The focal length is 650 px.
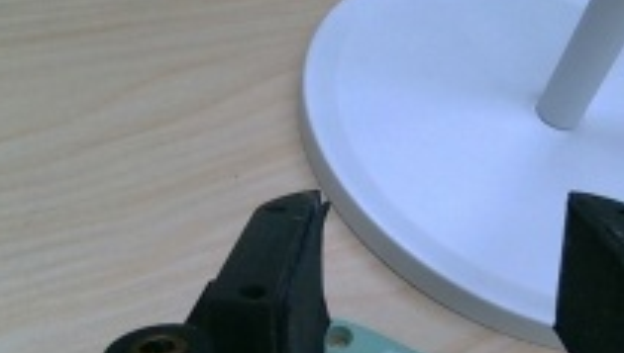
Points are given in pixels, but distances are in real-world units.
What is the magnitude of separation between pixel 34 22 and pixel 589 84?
0.22 metres

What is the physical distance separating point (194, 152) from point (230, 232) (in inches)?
1.46

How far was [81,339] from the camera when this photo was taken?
0.19 m

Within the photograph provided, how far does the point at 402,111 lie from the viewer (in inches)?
9.86

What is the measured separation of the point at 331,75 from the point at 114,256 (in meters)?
0.11

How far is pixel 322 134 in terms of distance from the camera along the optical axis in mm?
236

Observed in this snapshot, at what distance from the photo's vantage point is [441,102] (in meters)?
0.26

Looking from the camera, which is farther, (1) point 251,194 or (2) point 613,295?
(1) point 251,194

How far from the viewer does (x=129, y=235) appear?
8.38 inches

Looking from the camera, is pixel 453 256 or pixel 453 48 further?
pixel 453 48

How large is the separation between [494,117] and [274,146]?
0.09m

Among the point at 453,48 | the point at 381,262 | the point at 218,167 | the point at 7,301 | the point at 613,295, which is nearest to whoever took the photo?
the point at 613,295

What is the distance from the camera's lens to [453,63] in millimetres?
274

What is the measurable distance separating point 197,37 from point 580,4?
18.7 cm

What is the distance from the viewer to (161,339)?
0.08 meters

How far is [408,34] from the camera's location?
0.927 ft

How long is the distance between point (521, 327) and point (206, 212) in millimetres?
111

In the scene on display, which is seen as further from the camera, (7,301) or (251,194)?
(251,194)

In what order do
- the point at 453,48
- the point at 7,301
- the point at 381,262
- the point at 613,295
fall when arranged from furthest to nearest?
the point at 453,48 → the point at 381,262 → the point at 7,301 → the point at 613,295

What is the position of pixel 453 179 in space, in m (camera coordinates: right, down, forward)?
(0.051, 0.001, 0.230)

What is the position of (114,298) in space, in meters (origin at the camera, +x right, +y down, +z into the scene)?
(-0.058, 0.037, 0.198)

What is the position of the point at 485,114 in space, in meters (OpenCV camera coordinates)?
(0.070, -0.025, 0.255)

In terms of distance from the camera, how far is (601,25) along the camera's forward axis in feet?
0.73
